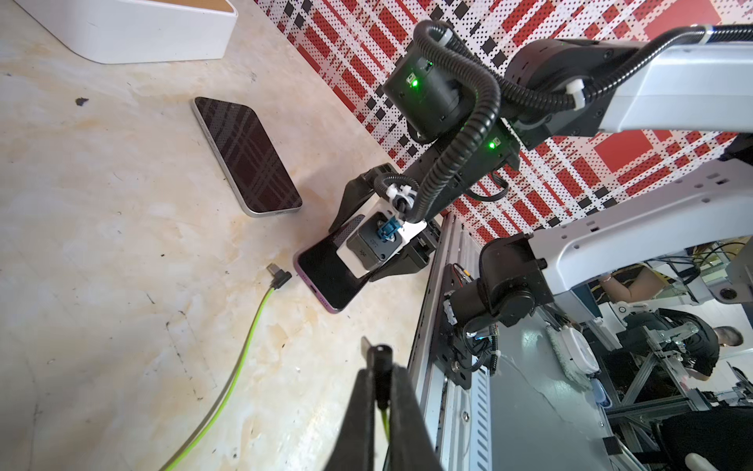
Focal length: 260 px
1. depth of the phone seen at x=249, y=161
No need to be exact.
30 centimetres.
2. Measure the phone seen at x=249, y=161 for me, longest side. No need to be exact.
15 centimetres.
